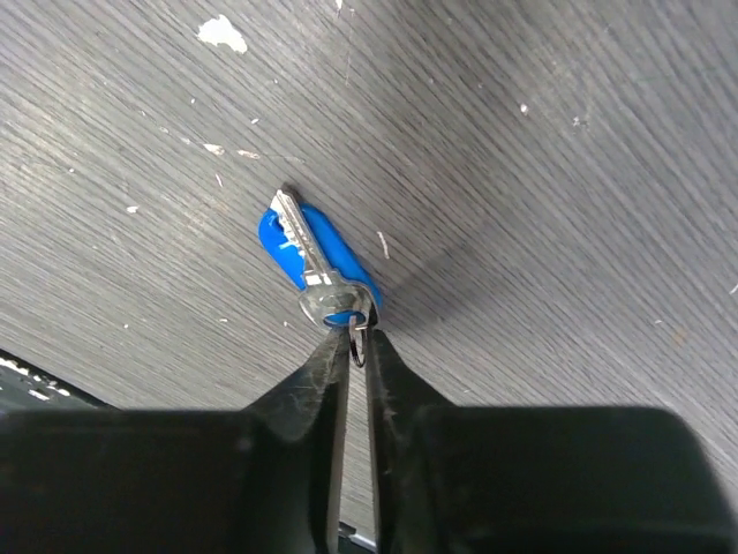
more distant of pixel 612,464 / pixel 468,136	pixel 468,136
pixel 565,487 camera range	3 centimetres
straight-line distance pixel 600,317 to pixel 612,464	11 centimetres
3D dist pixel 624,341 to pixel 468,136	8 centimetres
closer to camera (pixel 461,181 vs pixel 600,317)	pixel 461,181
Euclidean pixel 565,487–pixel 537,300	11 centimetres
